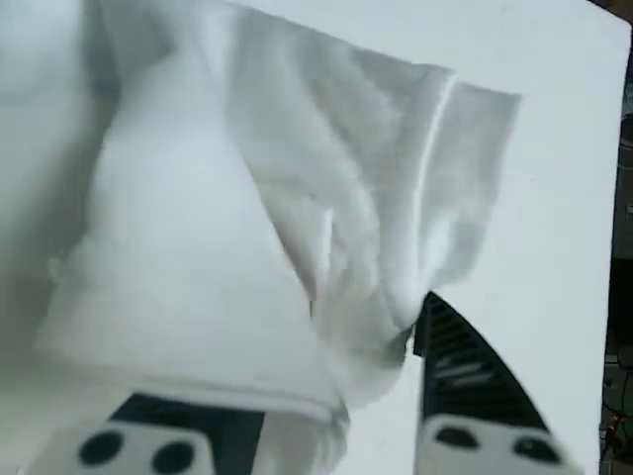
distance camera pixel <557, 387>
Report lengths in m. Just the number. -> 0.305
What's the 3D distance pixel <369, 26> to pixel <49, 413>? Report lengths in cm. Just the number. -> 24.7
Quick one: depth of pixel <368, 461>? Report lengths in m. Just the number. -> 0.243
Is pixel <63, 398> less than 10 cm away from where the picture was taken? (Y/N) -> N
